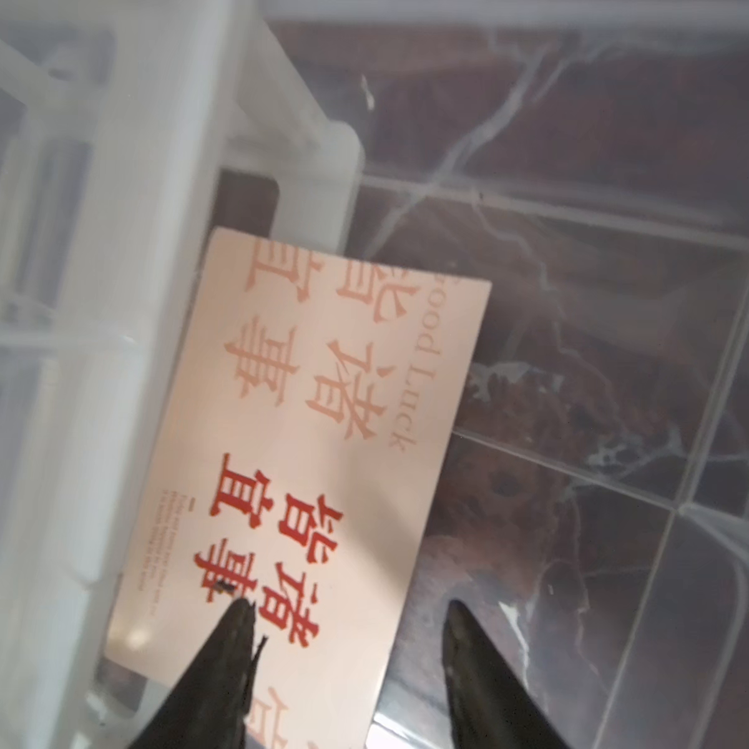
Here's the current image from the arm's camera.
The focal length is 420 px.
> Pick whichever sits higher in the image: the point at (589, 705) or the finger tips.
the finger tips
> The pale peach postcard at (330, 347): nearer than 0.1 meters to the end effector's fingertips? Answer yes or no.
yes
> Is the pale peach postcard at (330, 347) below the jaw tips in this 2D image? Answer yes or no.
no
